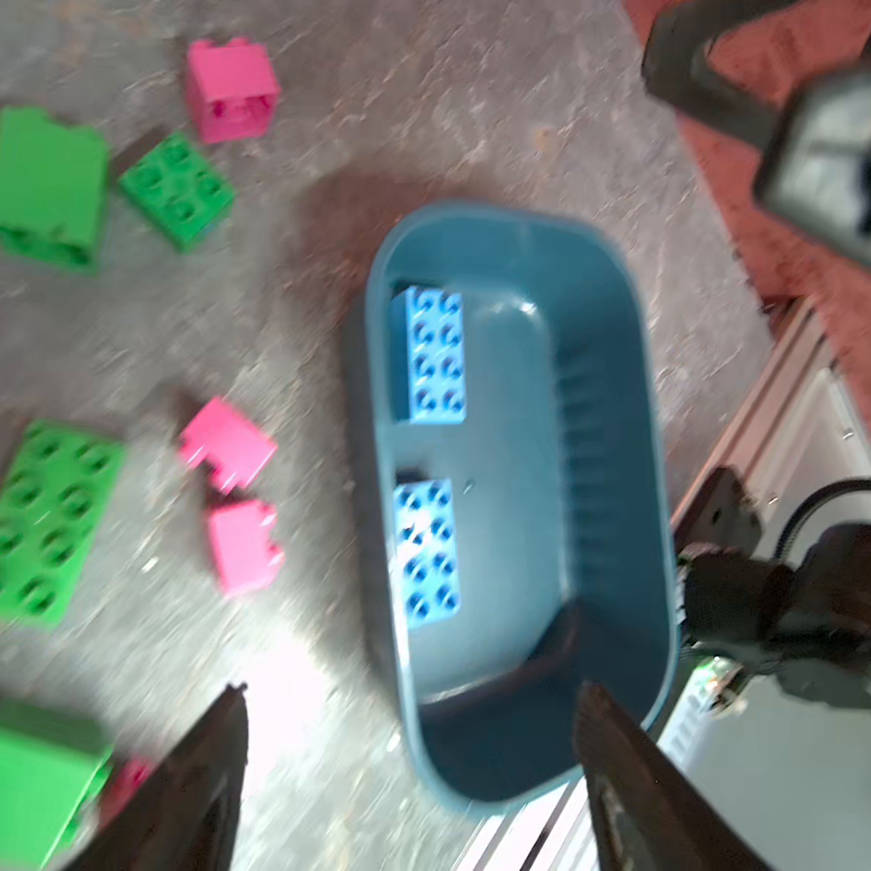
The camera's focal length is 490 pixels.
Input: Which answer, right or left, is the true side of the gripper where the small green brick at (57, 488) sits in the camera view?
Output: Left
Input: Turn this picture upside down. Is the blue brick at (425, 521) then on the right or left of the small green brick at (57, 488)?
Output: Left
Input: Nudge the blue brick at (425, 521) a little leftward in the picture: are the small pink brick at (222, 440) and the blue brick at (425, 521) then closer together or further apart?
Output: Closer together
